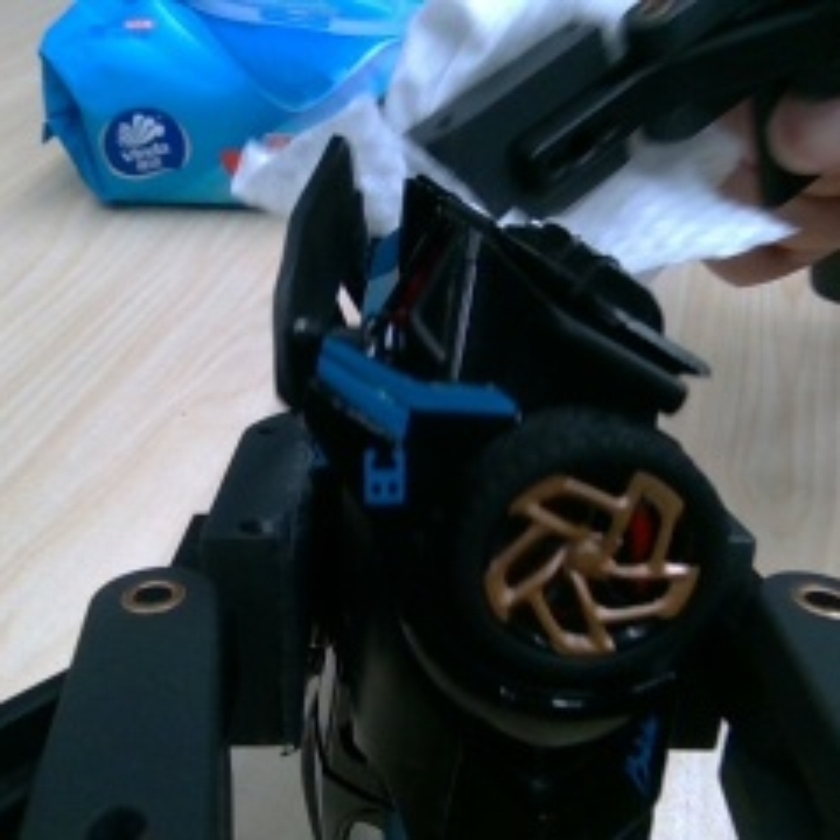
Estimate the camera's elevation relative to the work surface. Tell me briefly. The camera is 7.1in above the work surface.
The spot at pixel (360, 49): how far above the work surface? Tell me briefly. The spot at pixel (360, 49) is 2.6in above the work surface.
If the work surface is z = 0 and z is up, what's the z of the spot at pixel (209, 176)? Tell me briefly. Relative to the work surface, the height of the spot at pixel (209, 176) is 0.8in.
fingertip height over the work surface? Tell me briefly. To bring its tips level with the work surface, the hand must descend 3.6in.
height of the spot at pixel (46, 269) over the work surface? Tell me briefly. Relative to the work surface, the height of the spot at pixel (46, 269) is 0.0in.
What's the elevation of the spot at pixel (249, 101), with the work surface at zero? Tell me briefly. Measured up from the work surface, the spot at pixel (249, 101) is at 2.0in.
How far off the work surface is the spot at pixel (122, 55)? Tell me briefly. Measured up from the work surface, the spot at pixel (122, 55) is at 2.5in.
